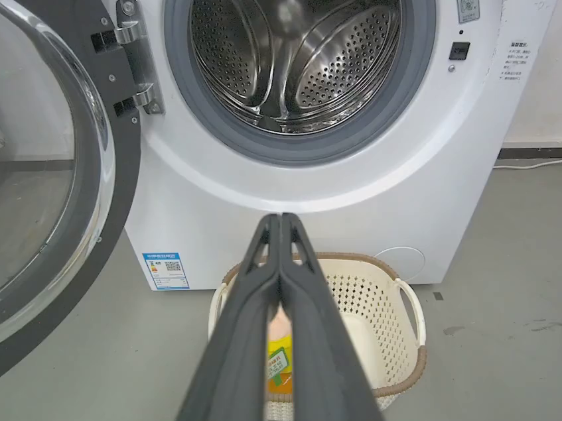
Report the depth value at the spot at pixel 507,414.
Its depth is about 50.1 cm.
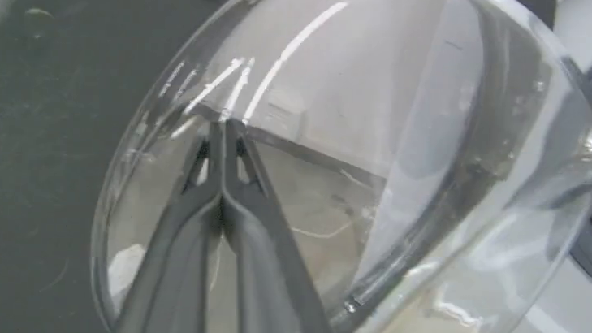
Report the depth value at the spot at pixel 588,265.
Its depth is about 47.4 cm.
